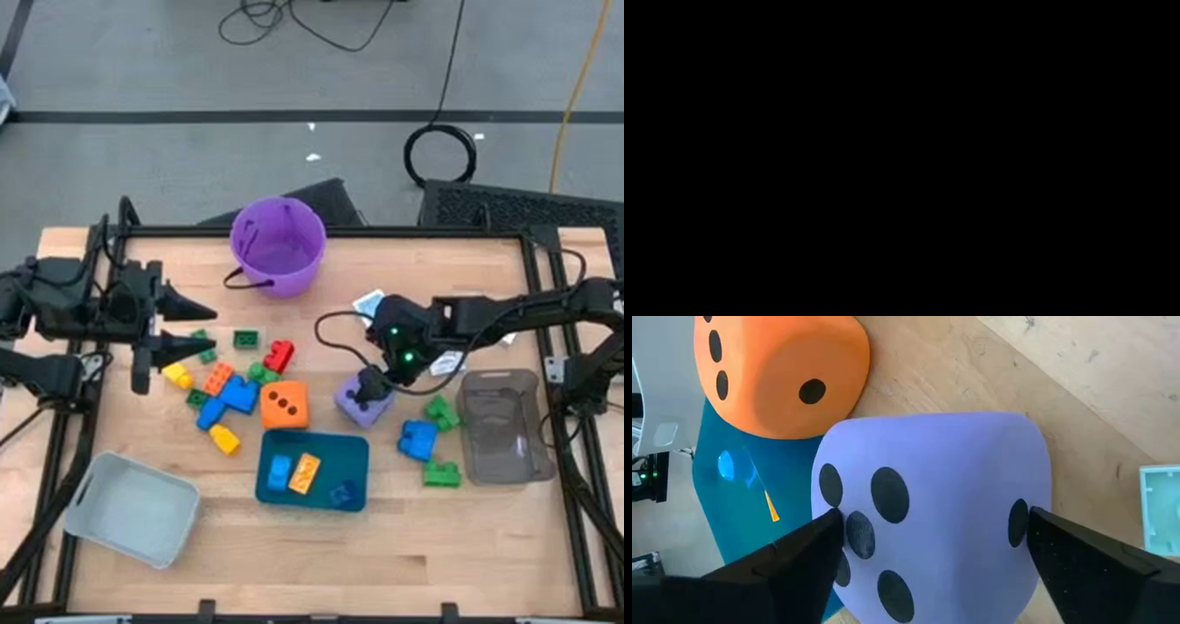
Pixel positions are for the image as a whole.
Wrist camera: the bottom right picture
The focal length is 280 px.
the die at (x=932, y=513) lateral offset from the gripper axis (mm) = 4 left
Cam-frame fingertip up/down to face the die at (x=932, y=513) = up
